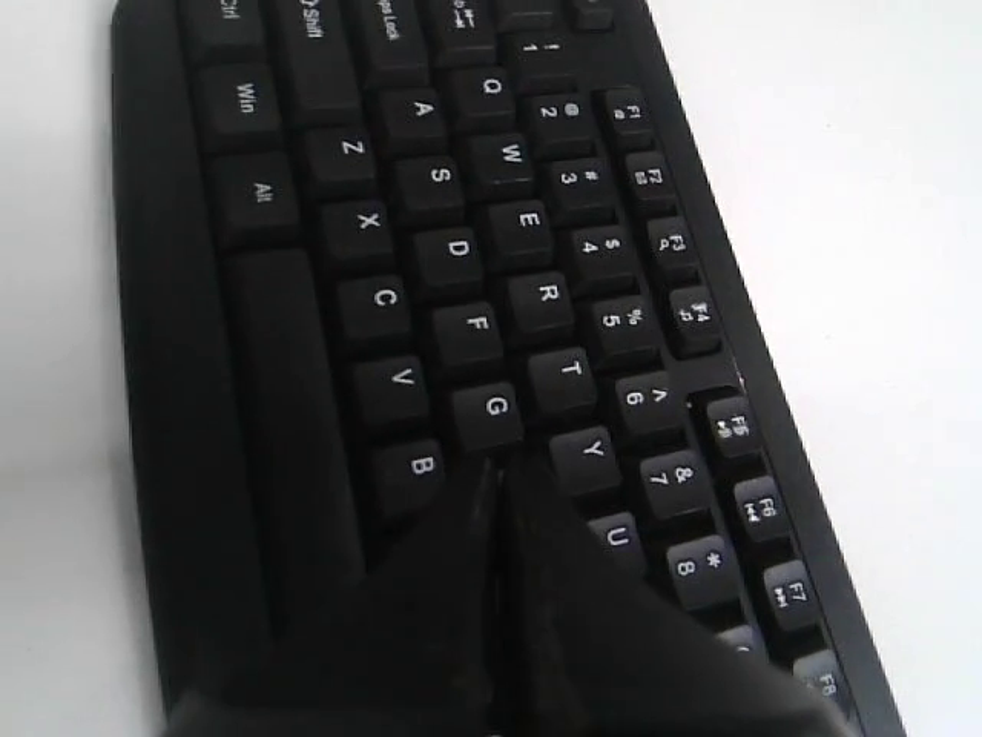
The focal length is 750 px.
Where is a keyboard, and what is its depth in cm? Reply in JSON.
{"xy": [421, 238], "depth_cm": 17.2}
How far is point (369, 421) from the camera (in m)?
0.156
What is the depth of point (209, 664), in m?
0.140
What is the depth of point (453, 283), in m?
0.171
